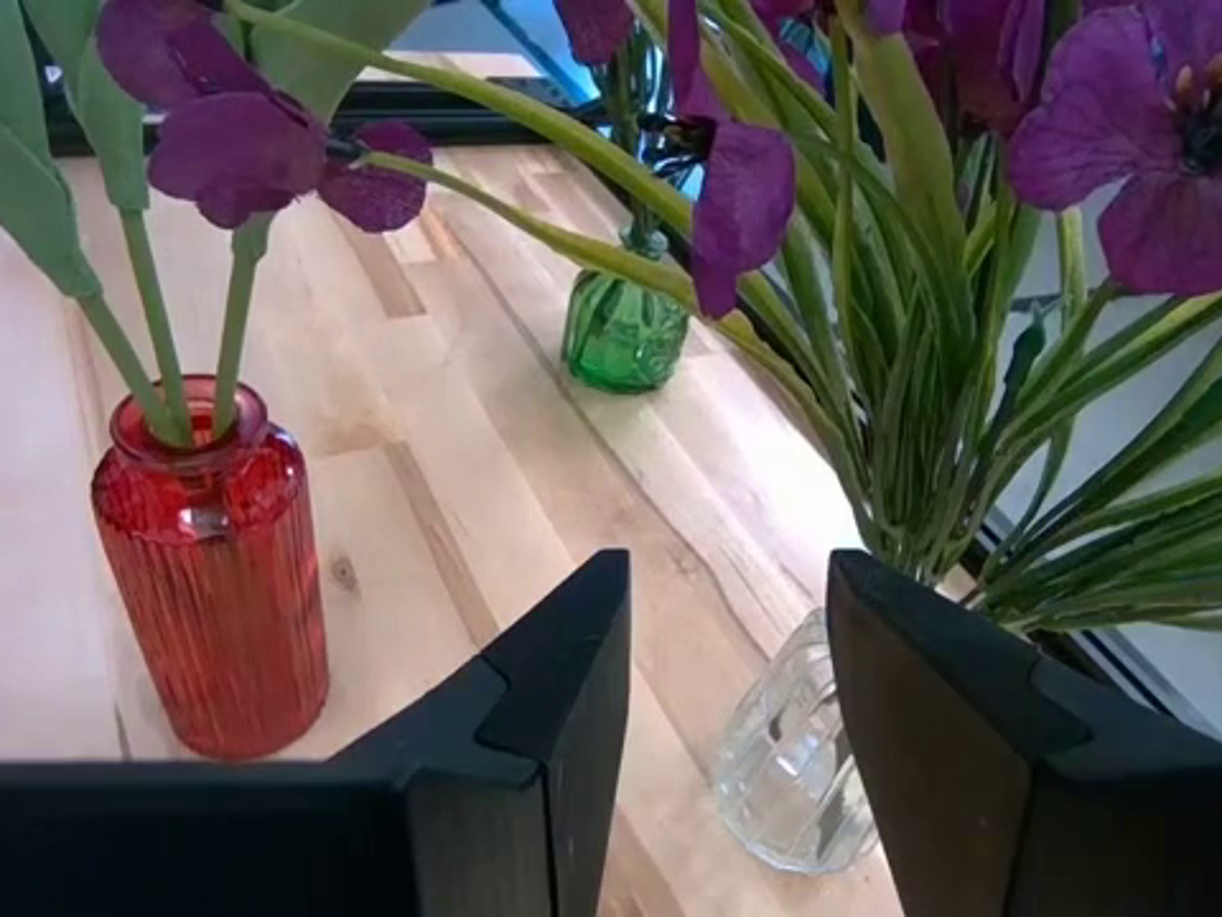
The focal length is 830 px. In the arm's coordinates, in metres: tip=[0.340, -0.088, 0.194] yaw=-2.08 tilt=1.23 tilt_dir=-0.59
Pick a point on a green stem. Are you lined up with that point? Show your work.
Green stem: pixel (133, 227)
Spot straight below the gripper: below the image
Gap right in the image: about -0.131 m
Gap up in the image: about 0.105 m
Image right, in the arm's axes = (cos(yaw), sin(yaw)) = (cos(-2.08), sin(-2.08)) = (-0.487, -0.873)
Image up, in the arm's axes = (-sin(yaw), cos(yaw)) = (0.873, -0.487)
Move = gap right * image right + gap up * image up = -0.131 * (-0.487, -0.873) + 0.105 * (0.873, -0.487) = (0.155, 0.063) m
Goal = tip + move = (0.340, -0.088) + (0.155, 0.063) = (0.495, -0.025) m
Distance to move = sqrt(0.155^2 + 0.063^2) = 0.167 m
Lined up (within 0.02 m)? 0.167 >= 0.02, so no
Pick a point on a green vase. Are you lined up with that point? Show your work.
Green vase: pixel (627, 319)
Spot straight below the gripper: below the image
Gap right in the image: about -0.002 m
Gap up in the image: about 0.308 m
Image right, in the arm's axes = (cos(yaw), sin(yaw)) = (cos(-2.08), sin(-2.08)) = (-0.487, -0.873)
Image up, in the arm's axes = (-sin(yaw), cos(yaw)) = (0.873, -0.487)
Move = gap right * image right + gap up * image up = -0.002 * (-0.487, -0.873) + 0.308 * (0.873, -0.487) = (0.270, -0.148) m
Goal = tip + move = (0.340, -0.088) + (0.270, -0.148) = (0.610, -0.236) m
Distance to move = sqrt(0.270^2 + (-0.148)^2) = 0.308 m
Lined up (within 0.02 m)? 0.308 >= 0.02, so no
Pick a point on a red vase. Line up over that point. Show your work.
Red vase: pixel (202, 510)
Spot straight below the gripper: below the image
Gap right in the image: about -0.116 m
Gap up in the image: about 0.082 m
Image right, in the arm's axes = (cos(yaw), sin(yaw)) = (cos(-2.08), sin(-2.08)) = (-0.487, -0.873)
Image up, in the arm's axes = (-sin(yaw), cos(yaw)) = (0.873, -0.487)
Move = gap right * image right + gap up * image up = -0.116 * (-0.487, -0.873) + 0.082 * (0.873, -0.487) = (0.128, 0.061) m
Goal = tip + move = (0.340, -0.088) + (0.128, 0.061) = (0.468, -0.027) m
Distance to move = sqrt(0.128^2 + 0.061^2) = 0.142 m
Lined up to begin with (within 0.02 m)? 0.142 >= 0.02, so no
